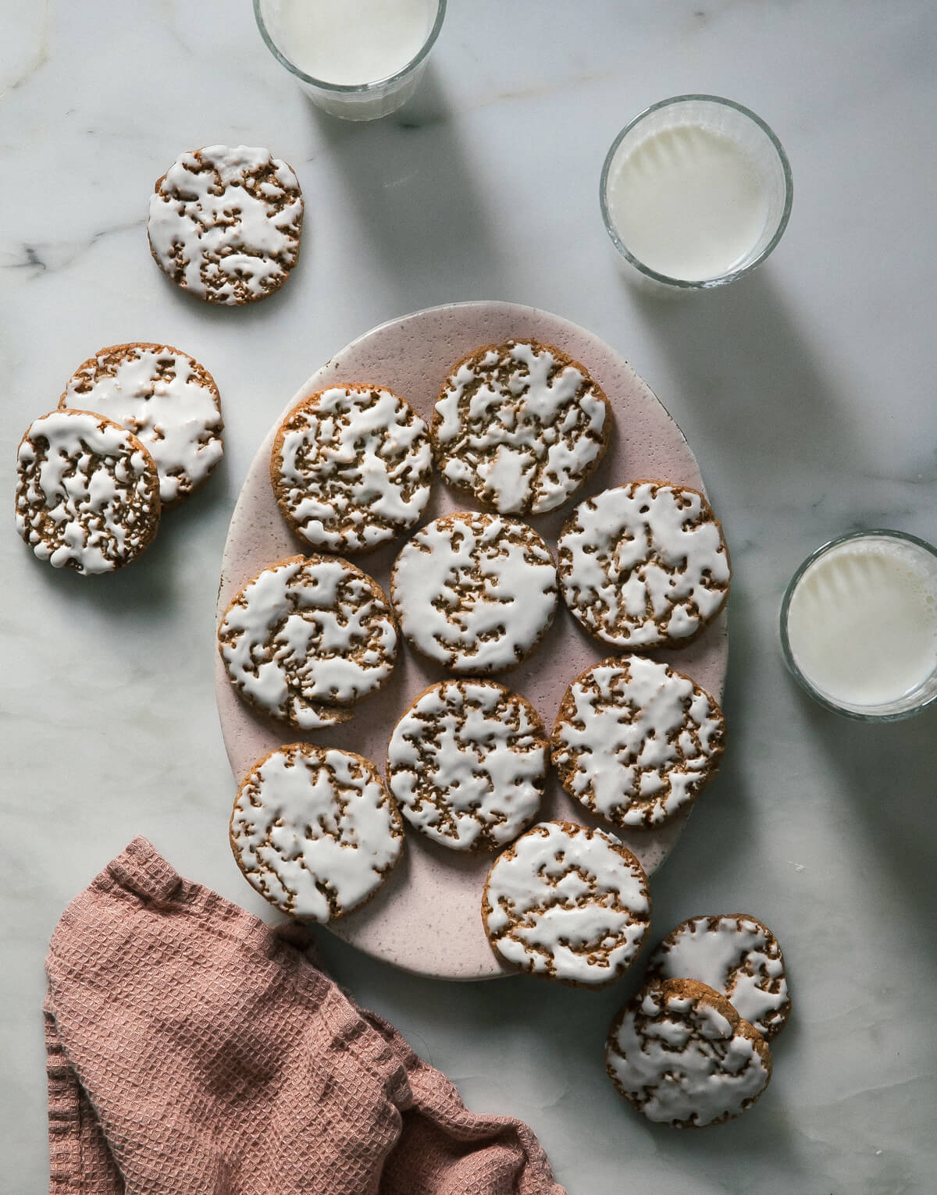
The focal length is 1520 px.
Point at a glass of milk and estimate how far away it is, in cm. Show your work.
Position in the image: (696, 191)
Edge pixels: (657, 285), (732, 103)
Span in the image = sqrt((732 - 657)^2 + (285 - 103)^2) = 197 px
Actual span: about 8.2 cm
Distance = focal length * actual span / span in the image = 1520 * 8.2 / 197 = 63.3 cm
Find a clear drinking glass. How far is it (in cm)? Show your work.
Position in the image: (720, 127)
Edge pixels: (653, 105), (765, 256)
Span in the image = sqrt((765 - 653)^2 + (256 - 105)^2) = 188 px
Actual span: about 7.8 cm
Distance = focal length * actual span / span in the image = 1520 * 7.8 / 188 = 63.1 cm
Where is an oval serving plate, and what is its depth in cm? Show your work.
Position in the image: (258, 537)
Edge pixels: (416, 972), (497, 303)
Span in the image = sqrt((497 - 416)^2 + (972 - 303)^2) = 674 px
Actual span: about 27.9 cm
Distance = focal length * actual span / span in the image = 1520 * 27.9 / 674 = 62.9 cm
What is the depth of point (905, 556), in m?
0.64
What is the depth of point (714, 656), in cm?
62.9
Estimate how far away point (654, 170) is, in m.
0.64
